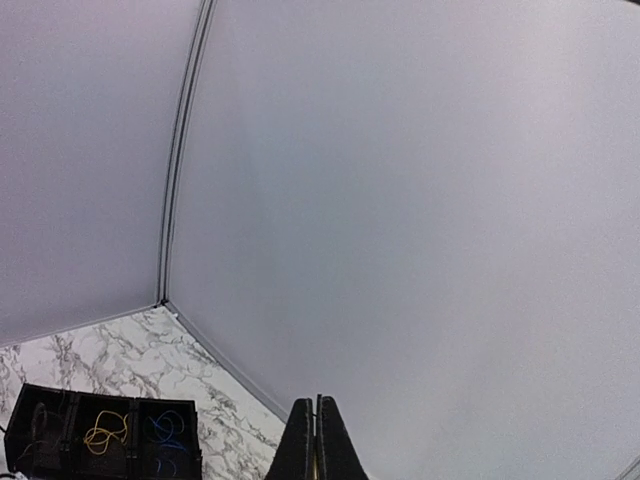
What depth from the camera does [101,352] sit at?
72.2 cm

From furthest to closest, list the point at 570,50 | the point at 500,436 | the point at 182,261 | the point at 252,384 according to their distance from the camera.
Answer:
the point at 182,261 > the point at 252,384 > the point at 500,436 > the point at 570,50

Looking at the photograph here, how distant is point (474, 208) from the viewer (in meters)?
0.445

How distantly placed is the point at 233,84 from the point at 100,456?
0.834m

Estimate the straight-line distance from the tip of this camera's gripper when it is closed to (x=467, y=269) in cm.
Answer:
43.0

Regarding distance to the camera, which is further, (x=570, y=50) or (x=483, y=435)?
(x=483, y=435)

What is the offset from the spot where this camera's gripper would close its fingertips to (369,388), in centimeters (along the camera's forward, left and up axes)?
(49.5, -10.5, -22.6)

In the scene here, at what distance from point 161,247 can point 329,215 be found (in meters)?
0.615

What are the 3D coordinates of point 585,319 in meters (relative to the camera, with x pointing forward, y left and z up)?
(0.354, -0.369, -0.111)

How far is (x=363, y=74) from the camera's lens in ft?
1.725

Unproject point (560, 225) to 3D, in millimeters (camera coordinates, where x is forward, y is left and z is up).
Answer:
(370, -325, 15)

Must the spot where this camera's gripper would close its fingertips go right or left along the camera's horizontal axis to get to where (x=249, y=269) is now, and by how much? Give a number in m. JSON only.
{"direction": "left", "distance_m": 0.139}

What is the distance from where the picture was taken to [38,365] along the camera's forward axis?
599mm

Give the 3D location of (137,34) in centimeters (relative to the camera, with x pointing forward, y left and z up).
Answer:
(66.0, 42.1, 48.9)

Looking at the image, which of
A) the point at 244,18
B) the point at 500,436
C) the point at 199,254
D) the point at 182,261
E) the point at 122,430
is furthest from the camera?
the point at 182,261

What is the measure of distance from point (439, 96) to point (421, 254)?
239 mm

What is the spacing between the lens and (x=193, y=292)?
3.026 feet

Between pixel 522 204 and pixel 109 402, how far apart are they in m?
0.775

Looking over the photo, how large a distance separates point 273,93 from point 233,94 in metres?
0.133

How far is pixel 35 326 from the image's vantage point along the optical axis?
0.703 meters

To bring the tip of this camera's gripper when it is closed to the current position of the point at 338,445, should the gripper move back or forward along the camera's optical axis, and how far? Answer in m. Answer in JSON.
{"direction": "back", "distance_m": 0.026}

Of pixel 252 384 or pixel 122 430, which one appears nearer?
pixel 122 430

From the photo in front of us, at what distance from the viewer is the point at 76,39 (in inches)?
21.80

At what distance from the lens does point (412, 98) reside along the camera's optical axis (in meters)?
0.481

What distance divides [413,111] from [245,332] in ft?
1.986

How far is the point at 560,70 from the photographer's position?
33.5cm

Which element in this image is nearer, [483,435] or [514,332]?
[514,332]
